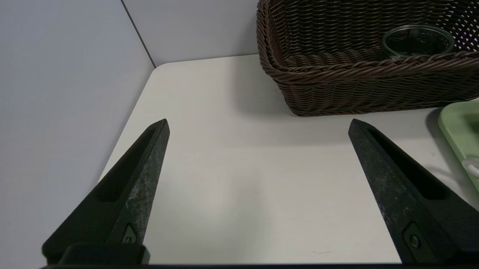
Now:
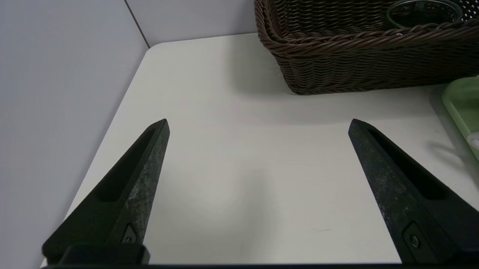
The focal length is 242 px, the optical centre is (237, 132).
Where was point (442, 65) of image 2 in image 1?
[437, 90]
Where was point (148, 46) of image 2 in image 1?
[154, 66]
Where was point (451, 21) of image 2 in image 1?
[444, 48]
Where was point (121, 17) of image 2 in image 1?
[129, 39]
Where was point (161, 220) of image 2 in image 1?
[165, 240]
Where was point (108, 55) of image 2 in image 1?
[116, 76]
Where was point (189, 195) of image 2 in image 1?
[193, 215]
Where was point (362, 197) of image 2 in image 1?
[361, 219]
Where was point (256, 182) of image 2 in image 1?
[258, 203]
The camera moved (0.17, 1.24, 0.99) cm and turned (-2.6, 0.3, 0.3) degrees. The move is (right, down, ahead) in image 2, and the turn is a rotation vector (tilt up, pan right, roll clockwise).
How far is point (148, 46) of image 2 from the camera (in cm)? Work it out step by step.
Same point in image 1: (154, 66)
Lens distortion: small
Without the rotation = (154, 66) rotated by (2.6, -0.3, -0.3) degrees = (151, 54)
Shift in y = 54 - 46 = 8 px, too small to triangulate
Estimated depth ≈ 47.1 cm
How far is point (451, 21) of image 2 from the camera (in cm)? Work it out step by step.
Same point in image 1: (444, 48)
Lens distortion: small
Without the rotation = (444, 48) rotated by (2.6, -0.3, -0.3) degrees = (445, 35)
Shift in y = 35 - 21 = 14 px
Pixels from centre = 35 - 132 = -97 px
Depth = (focal length * move down - pixels from centre * move ahead) / shift = (242 * 1.24 - (-97) * 0.99) / 14 = (300.08 - (-96.03)) / 14 = 396.11 / 14 = 28.3 cm
